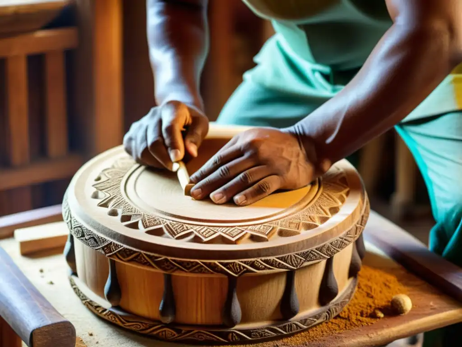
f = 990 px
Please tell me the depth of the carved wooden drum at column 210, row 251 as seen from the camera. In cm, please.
134.2
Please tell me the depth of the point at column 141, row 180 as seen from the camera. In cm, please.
154.4
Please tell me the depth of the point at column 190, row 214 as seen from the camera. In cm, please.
141.9
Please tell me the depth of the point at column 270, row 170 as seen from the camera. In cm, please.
145.6
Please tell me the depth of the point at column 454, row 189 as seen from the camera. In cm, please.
159.9
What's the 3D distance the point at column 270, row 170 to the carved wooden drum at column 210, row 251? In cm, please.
18.0
